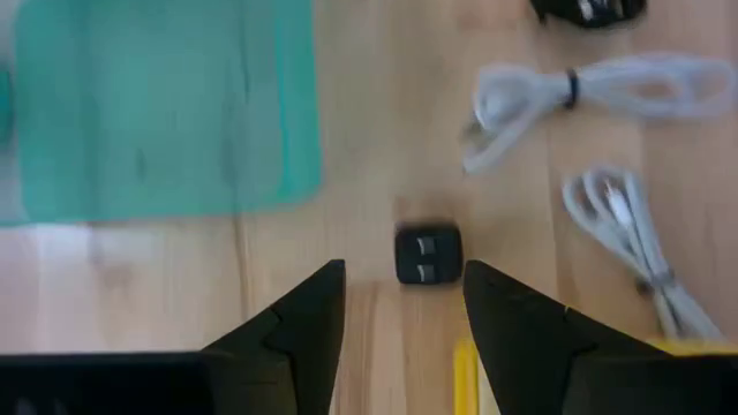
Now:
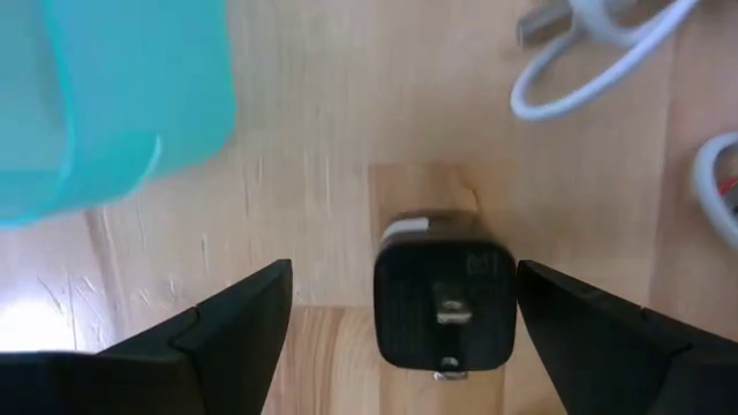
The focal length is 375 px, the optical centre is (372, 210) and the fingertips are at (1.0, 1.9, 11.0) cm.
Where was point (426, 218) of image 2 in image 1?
[423, 221]
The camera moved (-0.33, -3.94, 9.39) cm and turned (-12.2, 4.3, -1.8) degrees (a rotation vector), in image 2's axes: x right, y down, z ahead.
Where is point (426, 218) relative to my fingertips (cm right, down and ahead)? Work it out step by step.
Match in image 1: (423, 221)
Lens distortion: small
Without the rotation = (423, 221) rotated by (12.2, -4.3, 1.8) degrees = (396, 142)
Disparity in y = 142 - 218 = -76 px
Pixels from centre = 142 - 210 = -68 px
Depth = (focal length * move down - pixels from centre * move ahead) / disparity = (375 * (-3.94) - (-68) * 9.39) / (-76) = (-1477.5 - (-638.52)) / (-76) = -838.98 / (-76) = 11.0 cm
Right of the camera = (x - centre x) * depth / focal length = (426 - 372) * 11.0 / 375 = 1.6 cm
Down from the camera = (y - centre y) * depth / focal length = (218 - 210) * 11.0 / 375 = 0.2 cm
From the fingertips = (right, down, depth) - fingertips = (1.6, 0.2, 11.0) - (1.0, 1.9, 11.0) = (0.6, -1.7, 0.0) cm
If I closed now, would that point be between the fingertips? maybe
